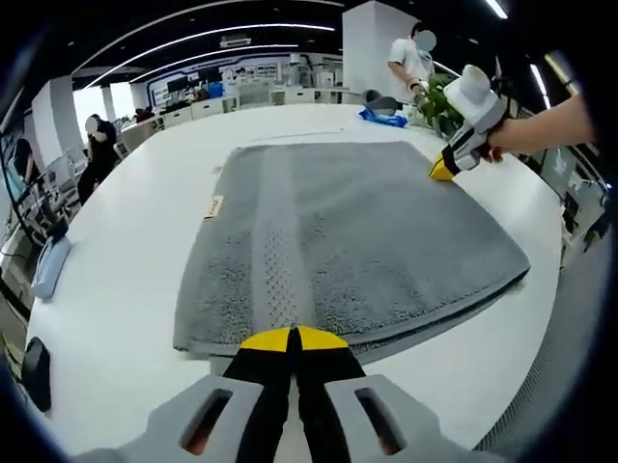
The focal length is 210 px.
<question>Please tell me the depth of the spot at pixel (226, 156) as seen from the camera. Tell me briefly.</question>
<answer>About 349 mm.</answer>
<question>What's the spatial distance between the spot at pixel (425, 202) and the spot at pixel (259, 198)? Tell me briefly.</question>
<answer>Best guess: 201 mm.</answer>
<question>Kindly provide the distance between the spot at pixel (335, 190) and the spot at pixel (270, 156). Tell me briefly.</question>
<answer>144 mm</answer>
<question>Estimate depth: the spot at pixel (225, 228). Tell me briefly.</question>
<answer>192 mm from the camera.</answer>
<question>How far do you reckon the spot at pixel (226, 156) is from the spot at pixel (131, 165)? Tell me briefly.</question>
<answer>That's roughly 354 mm.</answer>
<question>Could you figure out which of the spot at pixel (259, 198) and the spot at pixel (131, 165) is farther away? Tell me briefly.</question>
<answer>The spot at pixel (131, 165), by depth.</answer>
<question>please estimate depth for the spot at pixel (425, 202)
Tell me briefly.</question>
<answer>It's about 218 mm away.</answer>
